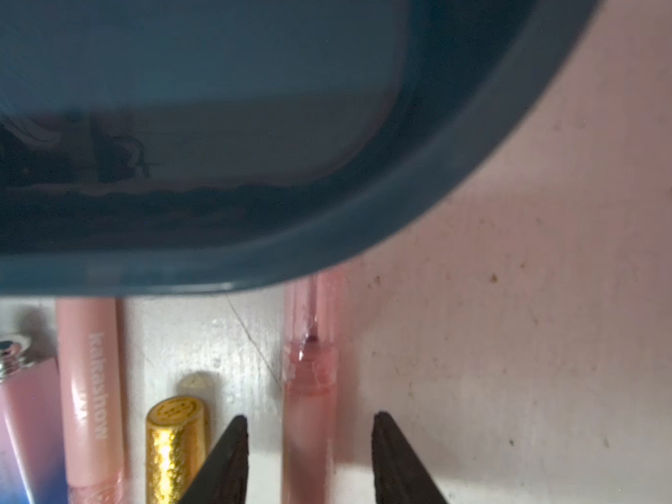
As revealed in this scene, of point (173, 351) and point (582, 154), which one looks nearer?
point (582, 154)

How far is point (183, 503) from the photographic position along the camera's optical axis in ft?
0.20

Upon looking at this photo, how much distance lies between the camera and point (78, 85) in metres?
0.10

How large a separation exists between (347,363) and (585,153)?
9.2 centimetres

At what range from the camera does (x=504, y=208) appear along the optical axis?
0.326 ft

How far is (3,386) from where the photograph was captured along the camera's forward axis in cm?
10.3

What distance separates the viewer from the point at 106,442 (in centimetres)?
11.0

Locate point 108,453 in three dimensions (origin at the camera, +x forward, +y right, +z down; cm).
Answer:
(11.1, -8.1, 6.6)

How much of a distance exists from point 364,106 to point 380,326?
2.56 inches

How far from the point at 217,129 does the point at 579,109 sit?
4.18 inches

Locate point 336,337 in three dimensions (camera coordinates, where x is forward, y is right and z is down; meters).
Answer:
(0.109, 0.000, 0.027)

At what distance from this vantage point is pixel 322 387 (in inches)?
4.13

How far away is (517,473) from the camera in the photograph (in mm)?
112

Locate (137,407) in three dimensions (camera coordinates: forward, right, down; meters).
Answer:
(0.119, -0.075, 0.055)

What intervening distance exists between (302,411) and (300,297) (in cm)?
3.3

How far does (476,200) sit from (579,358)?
57 millimetres

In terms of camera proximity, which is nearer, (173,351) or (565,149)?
(565,149)

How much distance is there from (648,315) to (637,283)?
0.034ft

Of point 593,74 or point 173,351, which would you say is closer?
point 593,74

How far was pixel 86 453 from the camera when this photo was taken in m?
0.11

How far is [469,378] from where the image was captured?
109 mm
